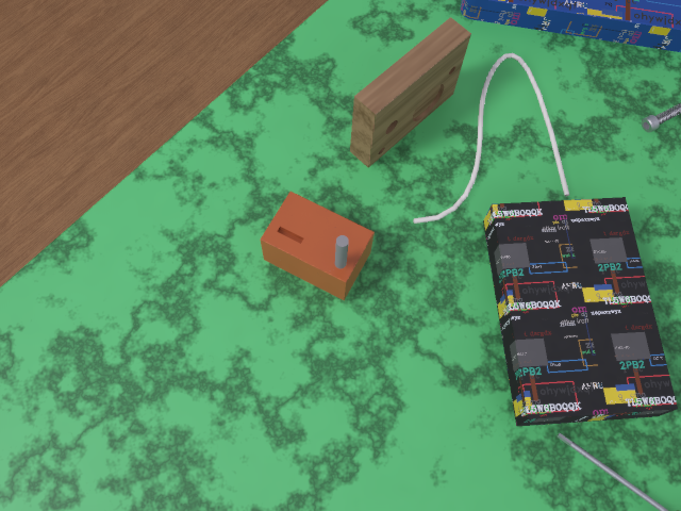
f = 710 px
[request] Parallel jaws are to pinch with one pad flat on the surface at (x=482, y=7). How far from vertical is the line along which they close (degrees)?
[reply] 90°
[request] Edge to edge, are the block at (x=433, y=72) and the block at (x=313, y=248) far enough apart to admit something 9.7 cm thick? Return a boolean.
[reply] false
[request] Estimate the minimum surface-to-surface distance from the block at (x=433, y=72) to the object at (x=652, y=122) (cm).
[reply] 15.2 cm
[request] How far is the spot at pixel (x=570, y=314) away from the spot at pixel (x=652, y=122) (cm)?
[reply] 19.0 cm
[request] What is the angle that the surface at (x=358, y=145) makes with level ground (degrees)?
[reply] 90°
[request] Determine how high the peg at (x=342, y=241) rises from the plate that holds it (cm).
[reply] 3.8 cm
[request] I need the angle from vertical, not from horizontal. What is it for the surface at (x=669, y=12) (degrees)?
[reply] 90°
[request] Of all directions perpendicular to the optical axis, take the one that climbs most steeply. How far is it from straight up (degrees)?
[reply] 68°
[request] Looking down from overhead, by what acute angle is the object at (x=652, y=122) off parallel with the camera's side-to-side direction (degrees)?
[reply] 29°
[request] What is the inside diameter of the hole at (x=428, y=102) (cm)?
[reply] 3.5 cm
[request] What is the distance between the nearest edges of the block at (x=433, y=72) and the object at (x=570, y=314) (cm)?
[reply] 9.2 cm
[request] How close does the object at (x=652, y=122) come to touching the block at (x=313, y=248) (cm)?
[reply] 24.8 cm
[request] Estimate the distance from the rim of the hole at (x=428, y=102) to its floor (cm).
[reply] 0.3 cm
